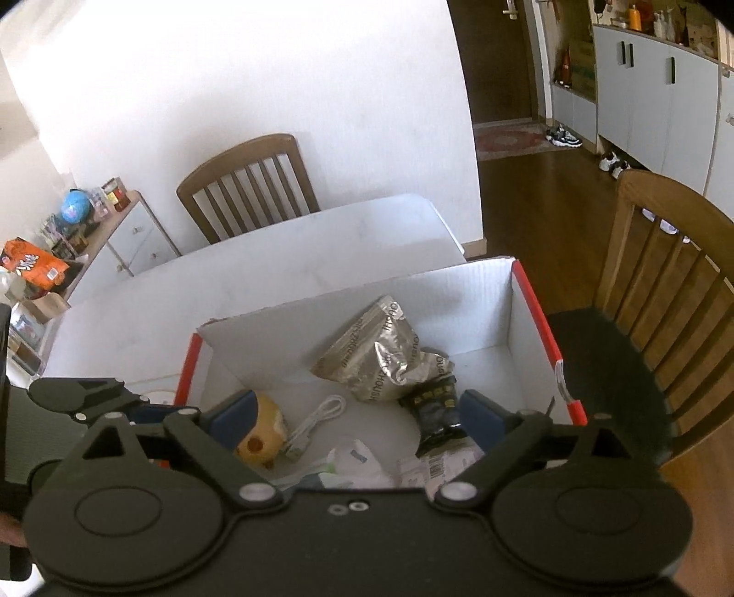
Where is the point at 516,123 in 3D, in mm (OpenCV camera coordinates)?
(1315, -1616, 2340)

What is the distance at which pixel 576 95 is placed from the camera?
1.712 m

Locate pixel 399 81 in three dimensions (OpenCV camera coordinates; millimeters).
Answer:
(128, -764, 926)

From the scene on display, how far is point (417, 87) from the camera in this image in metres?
0.941

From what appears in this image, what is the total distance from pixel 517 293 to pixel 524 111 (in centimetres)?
297.5

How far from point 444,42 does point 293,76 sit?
50.4 cm

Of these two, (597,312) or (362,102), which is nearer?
(597,312)

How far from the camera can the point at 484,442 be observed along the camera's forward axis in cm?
10.4

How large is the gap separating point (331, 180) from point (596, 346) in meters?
1.014

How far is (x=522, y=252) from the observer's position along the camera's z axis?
1.444 metres

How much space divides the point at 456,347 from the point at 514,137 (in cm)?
257.6

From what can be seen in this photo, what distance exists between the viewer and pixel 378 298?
26.7cm

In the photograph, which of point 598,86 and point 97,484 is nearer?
point 97,484

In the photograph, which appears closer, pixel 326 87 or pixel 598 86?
pixel 326 87

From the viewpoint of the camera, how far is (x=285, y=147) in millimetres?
1014

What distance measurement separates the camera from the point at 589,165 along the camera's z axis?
5.855 feet

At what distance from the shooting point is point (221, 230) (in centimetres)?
120.4
